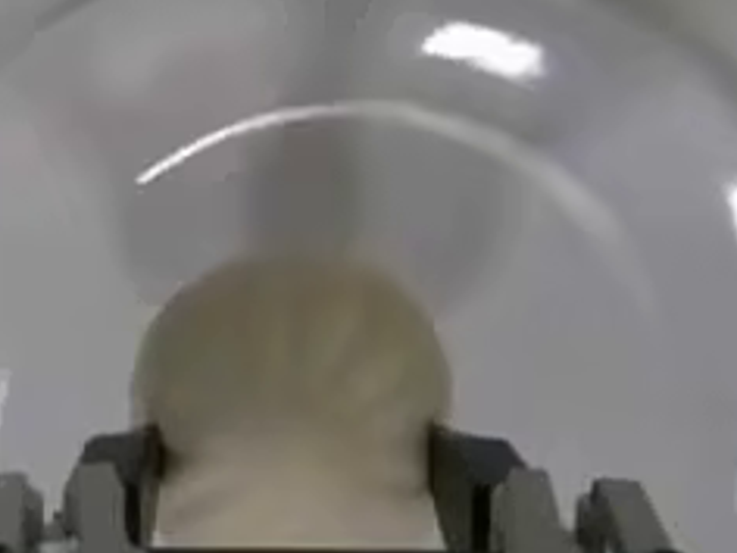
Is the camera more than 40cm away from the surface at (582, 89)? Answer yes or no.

no

